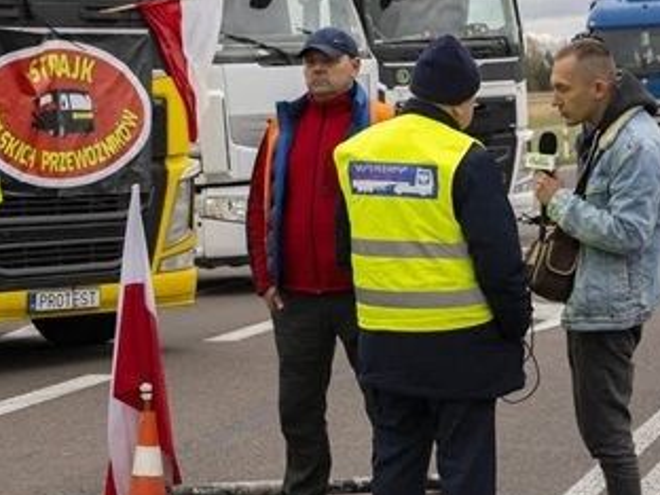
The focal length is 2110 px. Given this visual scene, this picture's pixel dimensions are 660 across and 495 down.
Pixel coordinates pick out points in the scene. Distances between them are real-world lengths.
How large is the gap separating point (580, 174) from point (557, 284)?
40 centimetres

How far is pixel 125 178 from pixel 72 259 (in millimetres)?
575

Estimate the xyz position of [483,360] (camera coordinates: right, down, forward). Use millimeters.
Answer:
(444, 328, 6152)

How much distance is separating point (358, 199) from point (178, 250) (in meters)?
6.94

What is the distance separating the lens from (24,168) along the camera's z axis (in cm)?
1203

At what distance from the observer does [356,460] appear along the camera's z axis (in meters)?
9.27

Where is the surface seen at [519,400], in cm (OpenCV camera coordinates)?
(93, 75, 1040)

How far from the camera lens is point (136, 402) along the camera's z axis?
7.92 metres

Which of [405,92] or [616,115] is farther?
[405,92]

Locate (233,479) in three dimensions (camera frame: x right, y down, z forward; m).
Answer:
(-0.40, 0.97, 8.85)

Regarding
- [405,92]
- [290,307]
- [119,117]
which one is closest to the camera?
[290,307]

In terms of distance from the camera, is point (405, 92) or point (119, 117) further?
point (405, 92)

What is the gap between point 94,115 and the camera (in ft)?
40.3

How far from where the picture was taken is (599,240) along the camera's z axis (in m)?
6.38

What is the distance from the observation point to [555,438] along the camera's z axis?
32.0 feet

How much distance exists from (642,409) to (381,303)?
15.3ft

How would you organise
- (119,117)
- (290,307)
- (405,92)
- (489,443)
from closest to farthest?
(489,443) → (290,307) → (119,117) → (405,92)

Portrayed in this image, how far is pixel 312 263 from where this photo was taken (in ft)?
24.5

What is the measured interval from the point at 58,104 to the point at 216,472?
147 inches

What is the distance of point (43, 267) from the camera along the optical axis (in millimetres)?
12265

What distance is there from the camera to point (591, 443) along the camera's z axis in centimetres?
661

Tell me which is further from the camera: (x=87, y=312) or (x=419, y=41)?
(x=419, y=41)

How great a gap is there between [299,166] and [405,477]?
4.90 feet
